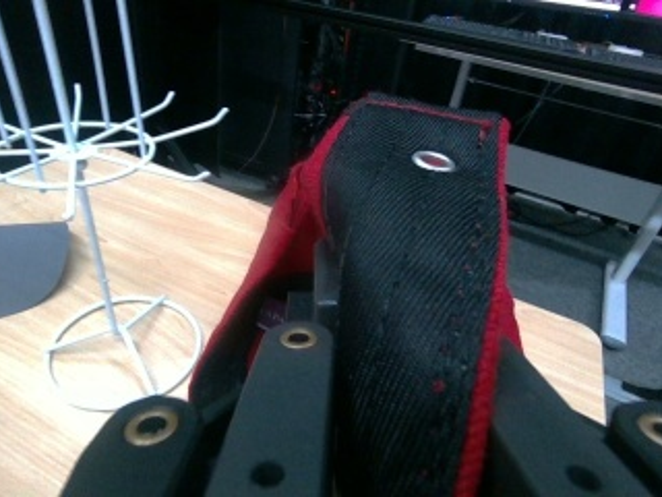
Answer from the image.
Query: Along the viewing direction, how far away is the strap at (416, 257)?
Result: 7.2 cm.
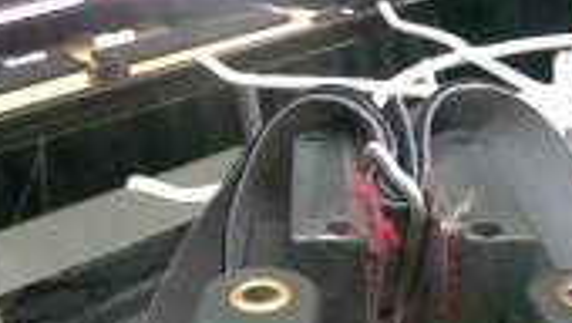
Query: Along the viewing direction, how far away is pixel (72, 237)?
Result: 176.7 cm.
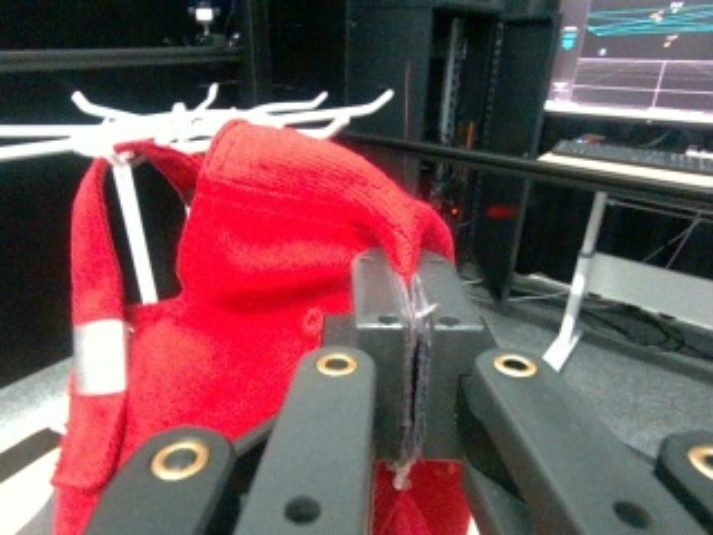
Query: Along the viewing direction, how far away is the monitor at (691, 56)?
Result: 128.6 cm.
